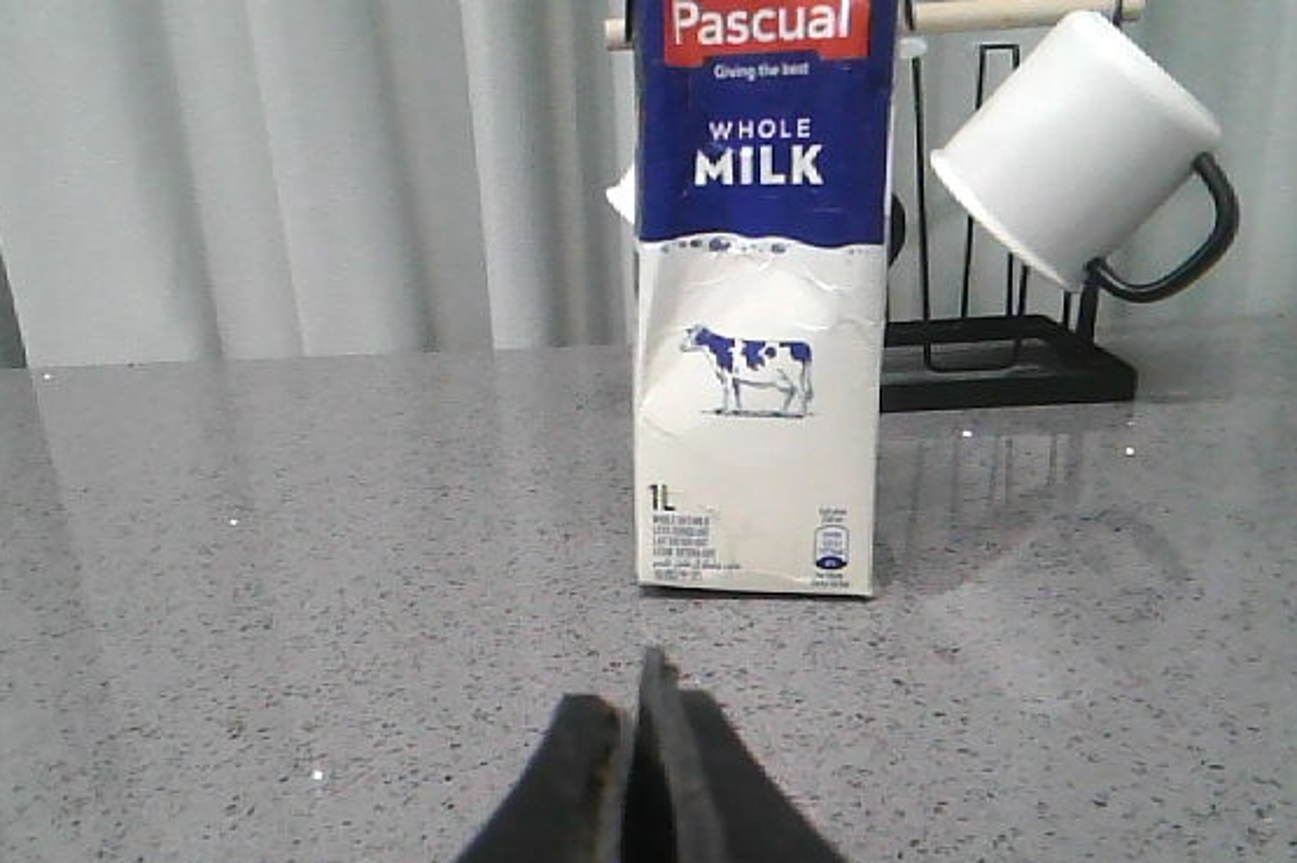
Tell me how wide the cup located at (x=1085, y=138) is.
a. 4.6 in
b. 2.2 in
a

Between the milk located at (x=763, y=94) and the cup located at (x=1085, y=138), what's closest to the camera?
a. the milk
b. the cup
a

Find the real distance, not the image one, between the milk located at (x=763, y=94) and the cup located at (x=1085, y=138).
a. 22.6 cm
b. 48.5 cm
a

